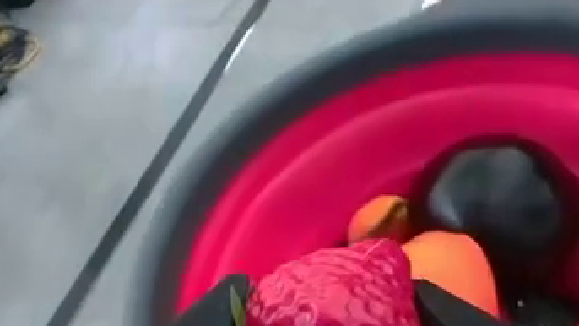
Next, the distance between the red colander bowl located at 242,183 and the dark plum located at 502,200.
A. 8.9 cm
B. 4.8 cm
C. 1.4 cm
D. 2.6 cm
A
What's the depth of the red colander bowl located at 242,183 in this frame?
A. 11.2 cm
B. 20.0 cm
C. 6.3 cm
B
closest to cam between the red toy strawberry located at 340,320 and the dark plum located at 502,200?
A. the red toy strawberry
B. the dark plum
A
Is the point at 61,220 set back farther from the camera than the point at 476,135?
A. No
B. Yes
B
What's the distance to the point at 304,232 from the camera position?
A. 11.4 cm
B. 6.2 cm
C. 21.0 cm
C
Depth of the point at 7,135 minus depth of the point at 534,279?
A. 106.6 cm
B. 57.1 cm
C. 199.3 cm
C
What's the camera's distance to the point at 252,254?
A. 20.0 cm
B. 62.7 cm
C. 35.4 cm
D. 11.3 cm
A
